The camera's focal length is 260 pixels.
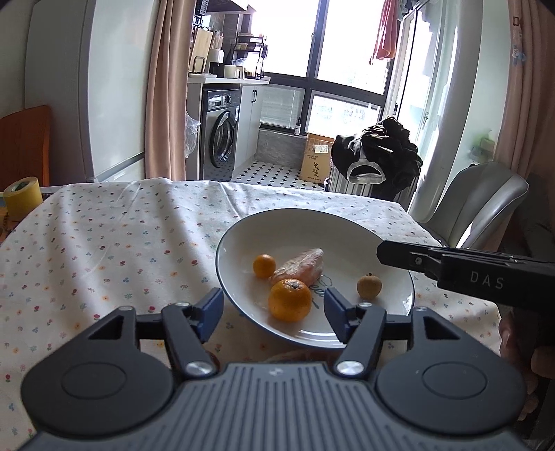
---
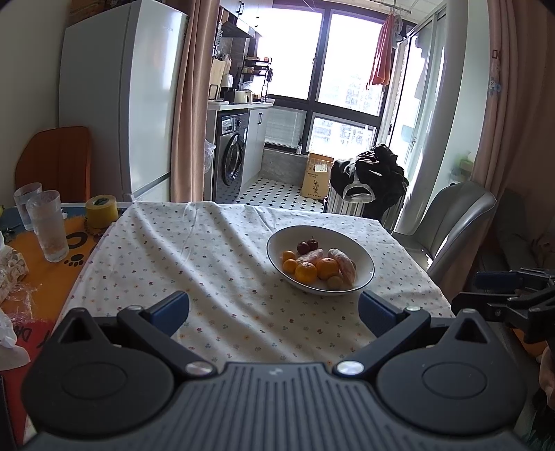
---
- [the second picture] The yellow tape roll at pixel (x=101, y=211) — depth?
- 48.0 centimeters.
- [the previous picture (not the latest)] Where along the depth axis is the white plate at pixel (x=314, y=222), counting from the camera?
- 33.1 centimeters.
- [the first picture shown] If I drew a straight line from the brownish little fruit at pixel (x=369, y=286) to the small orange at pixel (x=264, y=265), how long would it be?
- 11.1 centimeters.
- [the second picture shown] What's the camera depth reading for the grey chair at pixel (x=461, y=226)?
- 90.4 centimeters.
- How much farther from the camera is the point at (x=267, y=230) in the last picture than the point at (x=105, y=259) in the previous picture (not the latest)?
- 33.6 centimeters.
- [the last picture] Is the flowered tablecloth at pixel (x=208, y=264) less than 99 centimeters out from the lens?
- Yep.
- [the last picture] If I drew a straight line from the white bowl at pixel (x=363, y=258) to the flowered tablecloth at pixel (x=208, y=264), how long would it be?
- 29.8 centimeters.
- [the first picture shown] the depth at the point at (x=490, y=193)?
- 77.9 centimeters.
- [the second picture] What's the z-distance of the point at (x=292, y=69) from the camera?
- 253.6 centimeters.
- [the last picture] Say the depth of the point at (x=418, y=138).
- 143.5 centimeters.
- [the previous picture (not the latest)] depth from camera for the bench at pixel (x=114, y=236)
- 29.0 centimeters.
